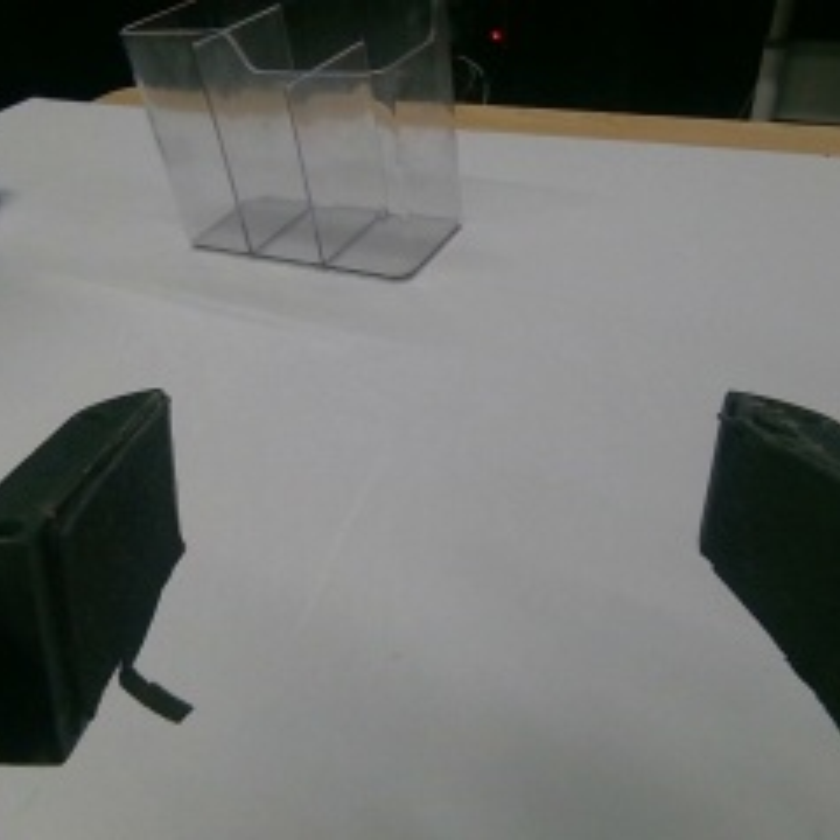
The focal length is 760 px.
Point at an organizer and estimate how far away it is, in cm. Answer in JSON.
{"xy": [295, 89], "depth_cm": 28.6}
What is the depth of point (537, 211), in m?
0.357
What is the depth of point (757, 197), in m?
0.340
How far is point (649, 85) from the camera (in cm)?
157.1
